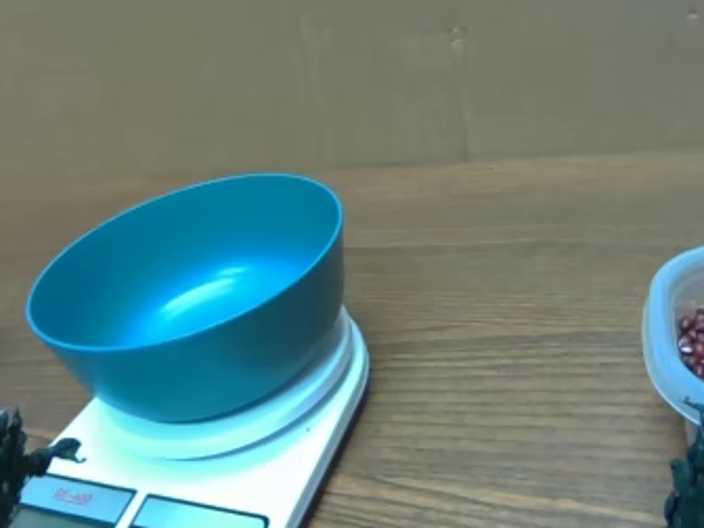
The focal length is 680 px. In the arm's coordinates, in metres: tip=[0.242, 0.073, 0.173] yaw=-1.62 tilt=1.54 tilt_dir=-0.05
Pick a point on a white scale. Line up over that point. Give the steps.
White scale: pixel (183, 499)
Spot straight below the gripper: below the picture
Offset right in the picture ≈ -0.116 m
Offset up in the picture ≈ 0.147 m
Picture right, in the arm's axes = (cos(yaw), sin(yaw)) = (cos(-1.62), sin(-1.62)) = (-0.049, -0.999)
Picture up, in the arm's axes = (-sin(yaw), cos(yaw)) = (0.999, -0.049)
Move = offset right × picture right + offset up × picture up = -0.116 × (-0.049, -0.999) + 0.147 × (0.999, -0.049) = (0.153, 0.109) m
New position = tip + move = (0.242, 0.073) + (0.153, 0.109) = (0.395, 0.182) m
Distance to move = √(0.153² + 0.109²) = 0.188 m
Lined up already (within 0.02 m)? 0.188 ≥ 0.02, so no
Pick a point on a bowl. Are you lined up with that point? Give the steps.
Bowl: pixel (183, 306)
Spot straight below the gripper: below the picture
Offset right in the picture ≈ -0.142 m
Offset up in the picture ≈ 0.277 m
Picture right, in the arm's axes = (cos(yaw), sin(yaw)) = (cos(-1.62), sin(-1.62)) = (-0.049, -0.999)
Picture up, in the arm's axes = (-sin(yaw), cos(yaw)) = (0.999, -0.049)
Move = offset right × picture right + offset up × picture up = -0.142 × (-0.049, -0.999) + 0.277 × (0.999, -0.049) = (0.284, 0.128) m
New position = tip + move = (0.242, 0.073) + (0.284, 0.128) = (0.526, 0.201) m
Distance to move = √(0.284² + 0.128²) = 0.312 m
Lined up (within 0.02 m)? 0.312 ≥ 0.02, so no
